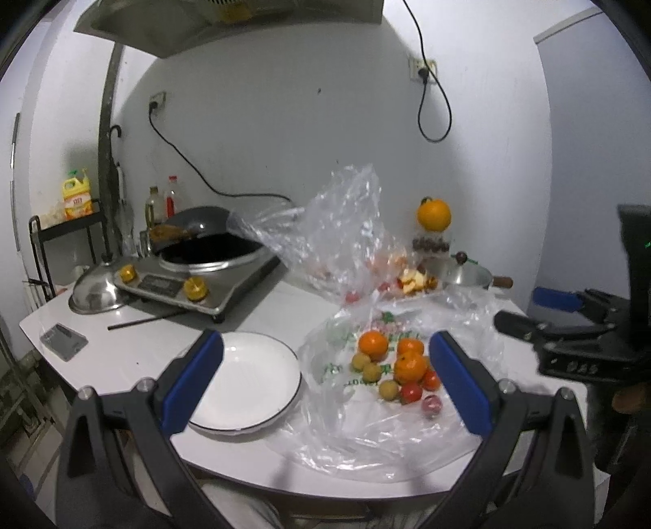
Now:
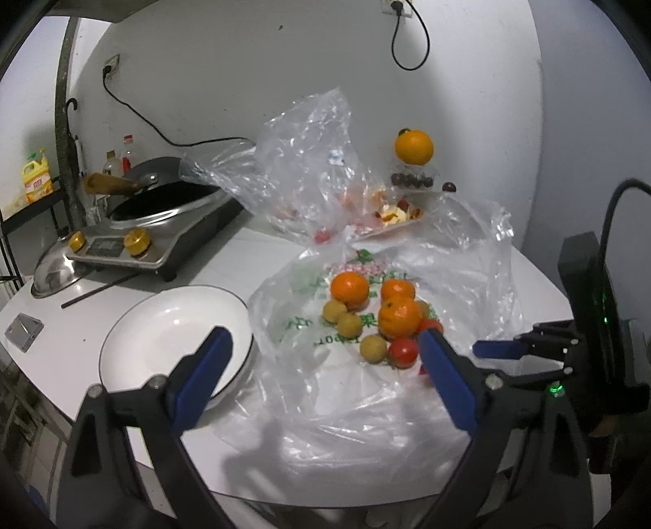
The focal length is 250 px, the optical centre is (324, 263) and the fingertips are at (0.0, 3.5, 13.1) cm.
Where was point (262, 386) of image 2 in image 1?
[308, 412]
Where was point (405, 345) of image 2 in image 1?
[412, 388]
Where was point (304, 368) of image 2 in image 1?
[337, 401]
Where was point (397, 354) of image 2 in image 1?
[406, 395]
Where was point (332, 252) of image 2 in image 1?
[361, 313]
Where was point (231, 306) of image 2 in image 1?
[282, 353]
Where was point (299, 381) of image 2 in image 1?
[334, 410]
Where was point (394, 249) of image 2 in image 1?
[411, 312]
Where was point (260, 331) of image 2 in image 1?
[308, 373]
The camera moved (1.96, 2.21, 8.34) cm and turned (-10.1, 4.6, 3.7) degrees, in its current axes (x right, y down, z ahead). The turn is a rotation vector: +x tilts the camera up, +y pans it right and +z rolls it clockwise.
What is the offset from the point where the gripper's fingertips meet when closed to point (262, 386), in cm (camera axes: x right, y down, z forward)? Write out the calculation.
Same point in image 1: (308, 412)
Lens distortion: too large to triangulate
Depth ≈ 16.9 cm
Right of the camera ≈ -4.7 cm
Down from the camera ≈ 9.4 cm
Offset = (right, down, depth) − fingertips = (-4.7, 9.4, 16.9) − (0.0, 3.5, 13.1) = (-4.7, 5.9, 3.8) cm
Would the fingertips close on that exact spot? no
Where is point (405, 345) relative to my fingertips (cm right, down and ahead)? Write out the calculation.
Same point in image 1: (412, 388)
Lens distortion: too large to triangulate
Depth ≈ 20.9 cm
Right of the camera ≈ 7.3 cm
Down from the camera ≈ 7.5 cm
Offset = (right, down, depth) − fingertips = (7.3, 7.5, 20.9) − (0.0, 3.5, 13.1) = (7.3, 4.0, 7.8) cm
Would the fingertips close on that exact spot? no
